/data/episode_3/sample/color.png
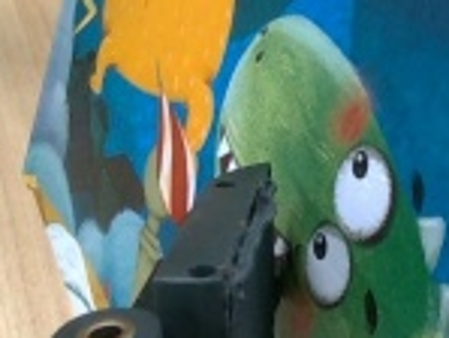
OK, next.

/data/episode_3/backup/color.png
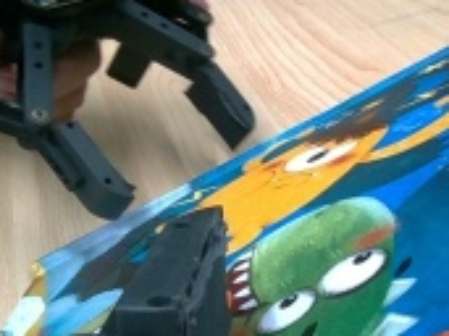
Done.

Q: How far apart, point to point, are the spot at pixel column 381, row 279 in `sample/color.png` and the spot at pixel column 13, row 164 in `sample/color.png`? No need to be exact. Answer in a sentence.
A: It comes to 22 centimeters.
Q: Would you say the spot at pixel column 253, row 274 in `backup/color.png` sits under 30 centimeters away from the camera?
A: Yes
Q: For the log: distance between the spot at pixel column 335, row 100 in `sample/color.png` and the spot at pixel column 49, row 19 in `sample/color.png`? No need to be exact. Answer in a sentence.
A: The distance is about 30 centimeters.
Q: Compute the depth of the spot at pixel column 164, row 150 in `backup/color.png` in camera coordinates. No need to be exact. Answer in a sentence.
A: I'd say 33 centimeters.
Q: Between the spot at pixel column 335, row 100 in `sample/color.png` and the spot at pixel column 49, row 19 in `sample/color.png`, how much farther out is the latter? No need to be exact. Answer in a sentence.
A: It's 27 centimeters farther away.
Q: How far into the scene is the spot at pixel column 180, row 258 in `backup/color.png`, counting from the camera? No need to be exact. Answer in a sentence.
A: Its depth is about 9 centimeters.
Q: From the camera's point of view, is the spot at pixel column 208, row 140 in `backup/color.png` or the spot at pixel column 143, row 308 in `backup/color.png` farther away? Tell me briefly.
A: The spot at pixel column 208, row 140 in `backup/color.png`, by depth.
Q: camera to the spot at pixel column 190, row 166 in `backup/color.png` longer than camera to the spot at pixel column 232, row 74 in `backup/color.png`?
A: No
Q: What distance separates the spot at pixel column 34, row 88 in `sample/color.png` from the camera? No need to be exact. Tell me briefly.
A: About 31 centimeters.
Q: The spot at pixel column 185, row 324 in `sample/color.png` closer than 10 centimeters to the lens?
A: Yes
